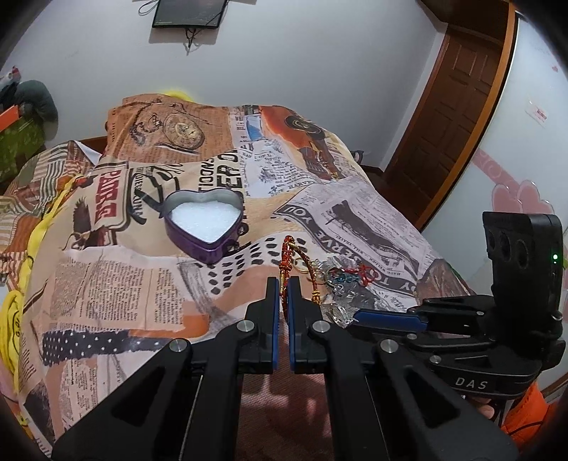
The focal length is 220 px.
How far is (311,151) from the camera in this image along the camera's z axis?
626 millimetres

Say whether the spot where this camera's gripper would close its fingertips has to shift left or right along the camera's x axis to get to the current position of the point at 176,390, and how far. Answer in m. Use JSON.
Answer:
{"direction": "left", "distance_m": 0.032}

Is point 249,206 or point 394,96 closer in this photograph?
point 249,206

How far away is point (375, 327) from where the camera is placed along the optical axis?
0.420ft

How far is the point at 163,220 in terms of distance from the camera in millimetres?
255

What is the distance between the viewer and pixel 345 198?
37.2 cm

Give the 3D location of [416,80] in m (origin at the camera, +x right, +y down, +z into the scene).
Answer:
(1.293, -1.455, 1.471)

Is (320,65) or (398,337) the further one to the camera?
(320,65)

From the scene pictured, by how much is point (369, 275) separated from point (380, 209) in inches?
8.75

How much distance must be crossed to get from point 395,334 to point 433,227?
1.322 m

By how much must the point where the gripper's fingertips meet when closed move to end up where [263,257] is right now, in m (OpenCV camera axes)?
(-0.020, -0.006, 0.083)

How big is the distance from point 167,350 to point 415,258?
35.8 cm

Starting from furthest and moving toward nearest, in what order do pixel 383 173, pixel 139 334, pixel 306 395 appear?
pixel 383 173 > pixel 139 334 > pixel 306 395

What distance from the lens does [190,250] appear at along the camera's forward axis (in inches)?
8.80

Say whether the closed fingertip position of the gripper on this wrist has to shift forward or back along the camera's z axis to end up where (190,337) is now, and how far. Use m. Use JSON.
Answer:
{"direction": "forward", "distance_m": 0.028}

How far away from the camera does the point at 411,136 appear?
173.8cm

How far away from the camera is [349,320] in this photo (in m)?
0.169

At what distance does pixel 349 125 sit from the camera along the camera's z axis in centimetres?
169.4

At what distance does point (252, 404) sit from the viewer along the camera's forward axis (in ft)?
0.344

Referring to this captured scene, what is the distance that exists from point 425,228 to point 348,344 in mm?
1427

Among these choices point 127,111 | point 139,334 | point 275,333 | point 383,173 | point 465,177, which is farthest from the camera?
point 383,173

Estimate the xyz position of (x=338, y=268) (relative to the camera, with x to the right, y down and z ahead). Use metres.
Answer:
(0.058, 0.044, 0.228)

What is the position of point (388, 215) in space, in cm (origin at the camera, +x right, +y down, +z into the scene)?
(20.5, -2.5, 39.5)

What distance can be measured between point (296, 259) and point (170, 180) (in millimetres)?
221

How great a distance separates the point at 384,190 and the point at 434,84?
1.261 meters

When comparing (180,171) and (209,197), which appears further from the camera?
(180,171)

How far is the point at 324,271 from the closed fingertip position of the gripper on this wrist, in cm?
10.1
